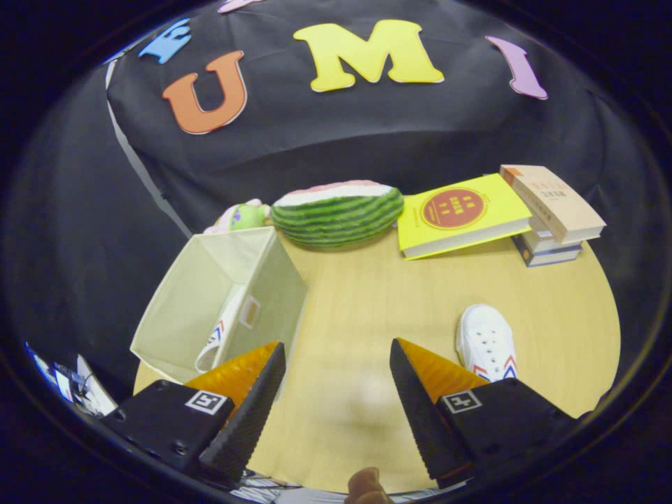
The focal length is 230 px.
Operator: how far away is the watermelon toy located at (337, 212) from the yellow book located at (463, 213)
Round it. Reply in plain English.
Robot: roughly 10 inches
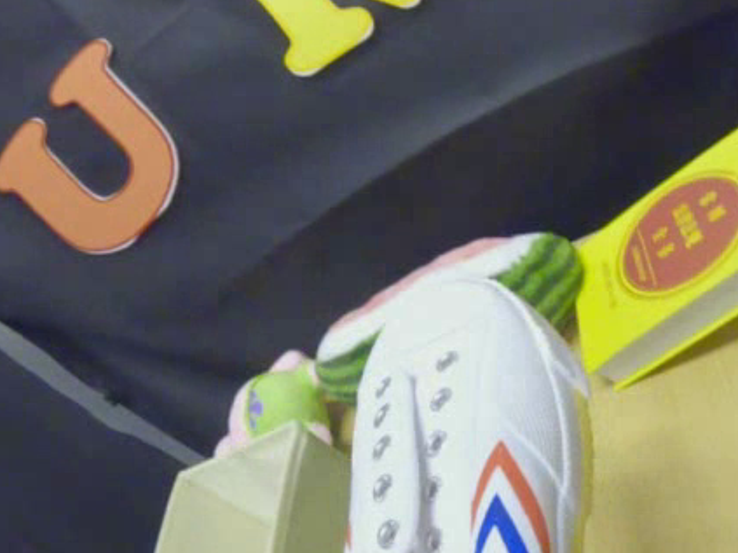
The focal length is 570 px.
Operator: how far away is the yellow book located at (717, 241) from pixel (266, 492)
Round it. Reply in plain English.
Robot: roughly 18 inches
